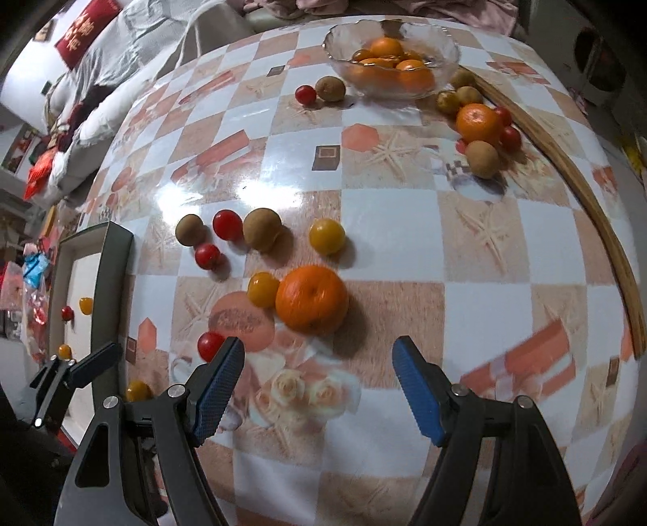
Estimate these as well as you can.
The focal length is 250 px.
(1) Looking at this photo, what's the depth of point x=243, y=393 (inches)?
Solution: Approx. 5.9 in
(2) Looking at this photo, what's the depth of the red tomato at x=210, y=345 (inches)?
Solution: Approx. 5.6 in
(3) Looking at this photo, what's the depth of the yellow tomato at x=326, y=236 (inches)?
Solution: Approx. 5.5 in
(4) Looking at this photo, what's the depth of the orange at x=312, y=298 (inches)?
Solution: Approx. 4.7 in
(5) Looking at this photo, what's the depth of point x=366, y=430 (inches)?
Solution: Approx. 5.0 in
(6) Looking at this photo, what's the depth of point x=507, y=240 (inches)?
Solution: Approx. 5.1 in
